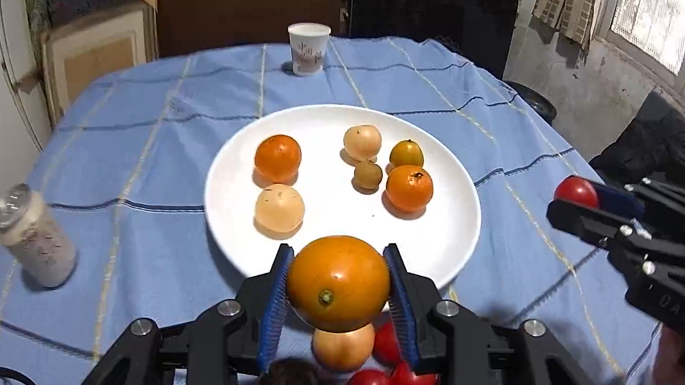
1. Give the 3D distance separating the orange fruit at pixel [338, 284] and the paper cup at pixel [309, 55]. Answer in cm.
45.4
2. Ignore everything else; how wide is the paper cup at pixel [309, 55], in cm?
6.0
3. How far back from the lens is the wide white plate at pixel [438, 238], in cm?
26.0
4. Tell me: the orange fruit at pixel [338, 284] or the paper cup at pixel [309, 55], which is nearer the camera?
orange fruit
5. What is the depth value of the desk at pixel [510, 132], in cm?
42.9
